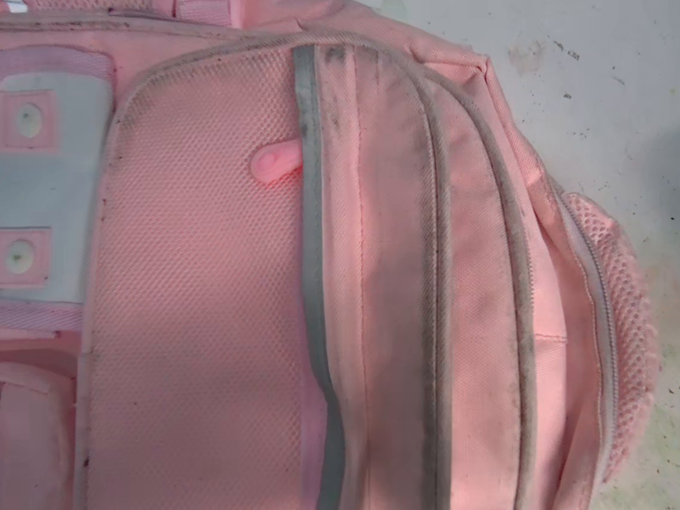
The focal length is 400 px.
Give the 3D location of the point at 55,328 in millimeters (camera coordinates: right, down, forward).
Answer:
(-113, 29, 170)

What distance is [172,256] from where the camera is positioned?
0.524 ft

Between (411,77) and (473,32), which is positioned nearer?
(411,77)

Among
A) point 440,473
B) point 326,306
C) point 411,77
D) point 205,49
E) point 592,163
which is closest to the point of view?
point 440,473

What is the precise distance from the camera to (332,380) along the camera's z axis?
133 millimetres

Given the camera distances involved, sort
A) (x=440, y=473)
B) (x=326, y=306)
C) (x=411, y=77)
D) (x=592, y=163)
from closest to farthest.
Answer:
(x=440, y=473)
(x=326, y=306)
(x=411, y=77)
(x=592, y=163)

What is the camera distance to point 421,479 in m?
0.117

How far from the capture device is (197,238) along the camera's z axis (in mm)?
160

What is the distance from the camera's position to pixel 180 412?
0.140 metres

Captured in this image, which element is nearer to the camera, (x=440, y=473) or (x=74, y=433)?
(x=440, y=473)

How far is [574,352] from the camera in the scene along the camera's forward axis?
152 millimetres

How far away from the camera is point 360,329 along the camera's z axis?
0.139 m

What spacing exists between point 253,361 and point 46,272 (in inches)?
3.86

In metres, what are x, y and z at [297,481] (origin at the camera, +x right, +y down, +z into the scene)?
(-0.014, 0.069, 0.125)

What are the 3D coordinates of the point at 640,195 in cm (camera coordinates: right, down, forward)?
(20.6, -3.7, 26.3)

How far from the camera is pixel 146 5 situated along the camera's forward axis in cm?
23.2

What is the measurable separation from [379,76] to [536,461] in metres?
0.144

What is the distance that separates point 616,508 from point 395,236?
8.19 inches

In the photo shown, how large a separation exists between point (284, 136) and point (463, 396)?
11.3 centimetres

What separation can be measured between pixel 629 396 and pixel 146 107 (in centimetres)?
24.2

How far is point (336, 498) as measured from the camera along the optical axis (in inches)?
4.72

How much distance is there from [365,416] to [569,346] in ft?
0.296

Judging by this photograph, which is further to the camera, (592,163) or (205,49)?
(592,163)
